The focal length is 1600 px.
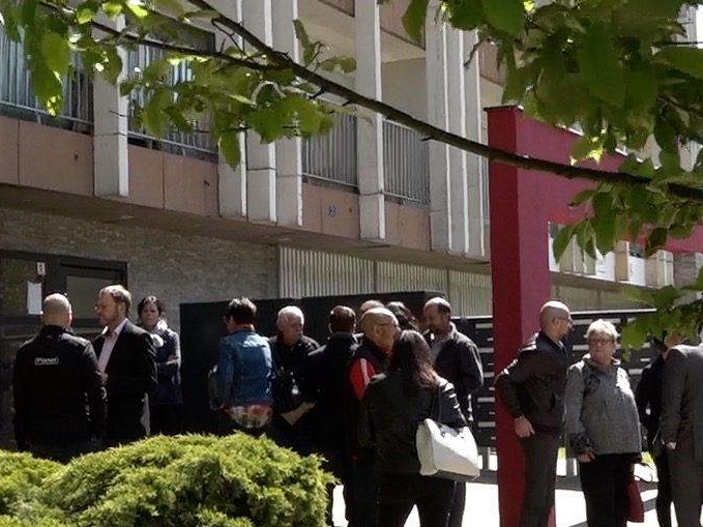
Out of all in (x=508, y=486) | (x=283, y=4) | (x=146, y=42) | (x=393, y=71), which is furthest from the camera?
(x=393, y=71)

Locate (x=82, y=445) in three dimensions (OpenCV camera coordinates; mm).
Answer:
(-1807, 1222, 10596)

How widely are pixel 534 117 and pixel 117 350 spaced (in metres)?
8.86

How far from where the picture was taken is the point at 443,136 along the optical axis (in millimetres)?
2929

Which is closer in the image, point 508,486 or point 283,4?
point 508,486

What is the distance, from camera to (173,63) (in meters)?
3.46

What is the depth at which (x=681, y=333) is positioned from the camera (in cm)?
331

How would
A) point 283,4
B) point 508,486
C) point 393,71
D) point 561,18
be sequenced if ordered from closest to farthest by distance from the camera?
1. point 561,18
2. point 508,486
3. point 283,4
4. point 393,71

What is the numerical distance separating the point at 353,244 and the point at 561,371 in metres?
12.4

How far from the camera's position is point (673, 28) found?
107 inches

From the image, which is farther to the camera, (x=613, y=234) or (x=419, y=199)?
(x=419, y=199)

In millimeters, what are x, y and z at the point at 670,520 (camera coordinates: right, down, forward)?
(2421, 1955, 12193)

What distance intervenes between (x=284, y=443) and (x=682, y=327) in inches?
355

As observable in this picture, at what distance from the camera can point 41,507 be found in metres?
7.82

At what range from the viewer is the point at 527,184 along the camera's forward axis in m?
13.0

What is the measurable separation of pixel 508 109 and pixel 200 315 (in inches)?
244

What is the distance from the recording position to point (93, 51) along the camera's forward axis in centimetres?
335

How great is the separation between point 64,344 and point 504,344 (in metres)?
3.99

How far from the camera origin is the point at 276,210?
20146 mm

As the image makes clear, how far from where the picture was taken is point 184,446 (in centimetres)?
826

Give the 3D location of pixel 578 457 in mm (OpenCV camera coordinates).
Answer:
(1569, 1344, 11105)

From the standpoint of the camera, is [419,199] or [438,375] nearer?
[438,375]

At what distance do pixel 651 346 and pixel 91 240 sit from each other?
774 centimetres
